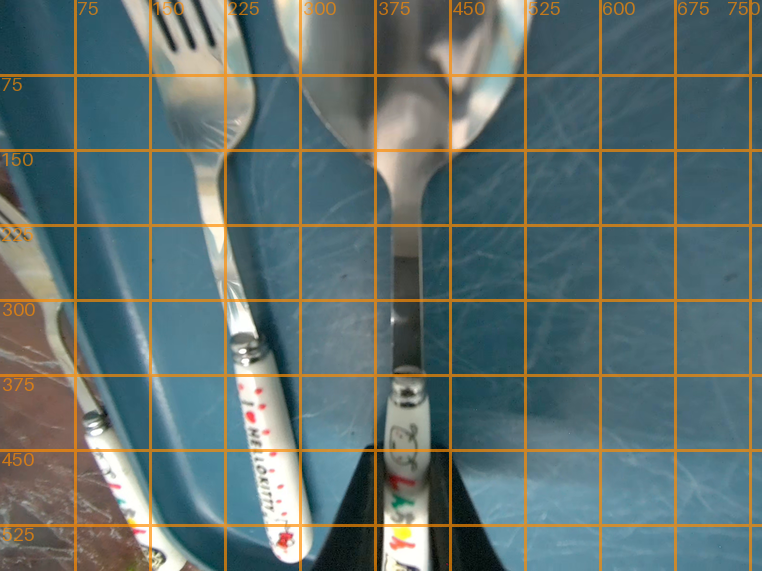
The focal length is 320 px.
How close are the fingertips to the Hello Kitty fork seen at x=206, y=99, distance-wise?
9.9 centimetres
